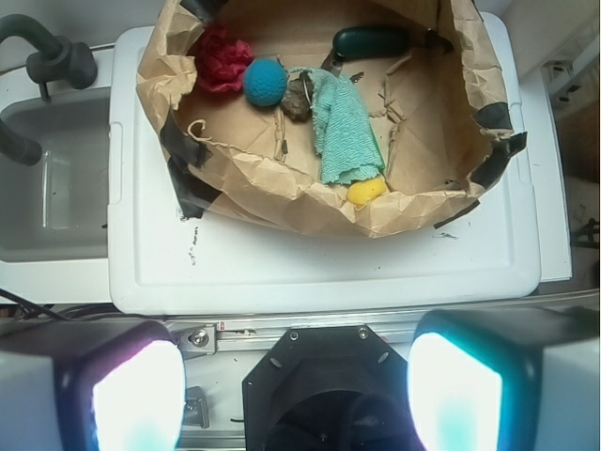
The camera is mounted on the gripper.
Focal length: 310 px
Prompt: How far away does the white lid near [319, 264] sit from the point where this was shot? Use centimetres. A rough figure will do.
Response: 29

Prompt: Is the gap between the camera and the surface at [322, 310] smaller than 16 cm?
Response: no

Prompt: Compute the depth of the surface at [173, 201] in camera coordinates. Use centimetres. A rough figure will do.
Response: 30

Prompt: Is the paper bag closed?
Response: No, the paper bag is open.

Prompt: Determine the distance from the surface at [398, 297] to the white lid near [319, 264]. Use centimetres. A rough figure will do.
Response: 8

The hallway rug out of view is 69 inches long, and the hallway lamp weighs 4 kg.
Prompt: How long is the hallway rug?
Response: The hallway rug is 69 inches long.

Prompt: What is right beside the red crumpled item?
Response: A round blue ball is right beside it.

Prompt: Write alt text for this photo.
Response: An overhead view of an open brown paper container holding assorted small items, on a white surface next to a sink.

